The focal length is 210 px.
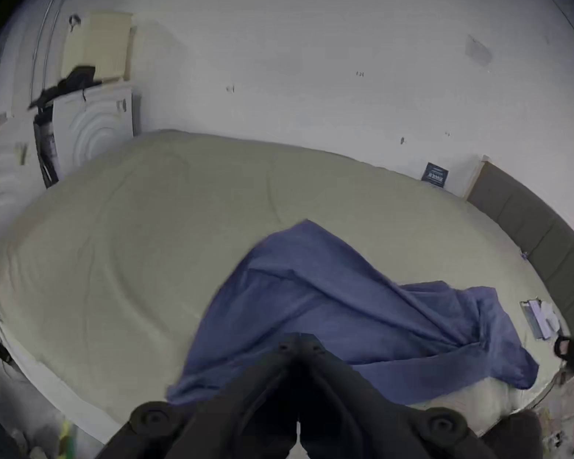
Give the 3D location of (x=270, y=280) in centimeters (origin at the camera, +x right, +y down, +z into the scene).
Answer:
(-2.3, 7.1, 28.5)

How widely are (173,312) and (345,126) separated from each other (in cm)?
110.3

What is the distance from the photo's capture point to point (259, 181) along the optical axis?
0.566 metres

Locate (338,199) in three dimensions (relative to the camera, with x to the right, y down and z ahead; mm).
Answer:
(142, -86, 563)

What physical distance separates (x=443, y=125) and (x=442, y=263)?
3.259ft

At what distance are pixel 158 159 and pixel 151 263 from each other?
51.9 cm

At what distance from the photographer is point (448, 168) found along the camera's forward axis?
3.347 feet

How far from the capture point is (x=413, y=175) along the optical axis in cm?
109.4

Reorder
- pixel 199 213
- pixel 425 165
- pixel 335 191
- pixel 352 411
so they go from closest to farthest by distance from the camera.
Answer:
1. pixel 352 411
2. pixel 199 213
3. pixel 335 191
4. pixel 425 165

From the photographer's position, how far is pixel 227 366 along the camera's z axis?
7.05 inches

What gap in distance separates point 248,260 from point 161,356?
0.608 ft

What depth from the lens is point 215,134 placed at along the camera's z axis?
1.073 m

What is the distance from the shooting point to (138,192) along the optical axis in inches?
17.48

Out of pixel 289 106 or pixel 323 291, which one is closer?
pixel 323 291

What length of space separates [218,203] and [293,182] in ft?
0.781

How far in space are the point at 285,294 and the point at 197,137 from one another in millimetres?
993

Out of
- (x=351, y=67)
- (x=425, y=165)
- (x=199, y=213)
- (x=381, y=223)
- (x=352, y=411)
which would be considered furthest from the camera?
(x=425, y=165)

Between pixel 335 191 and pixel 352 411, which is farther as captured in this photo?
pixel 335 191

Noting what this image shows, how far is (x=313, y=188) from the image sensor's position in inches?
23.28

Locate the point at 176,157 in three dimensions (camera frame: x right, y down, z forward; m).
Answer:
(-0.394, -0.262, 0.654)

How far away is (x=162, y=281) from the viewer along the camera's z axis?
26.5 cm

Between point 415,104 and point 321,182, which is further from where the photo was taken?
point 415,104

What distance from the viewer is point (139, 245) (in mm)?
310
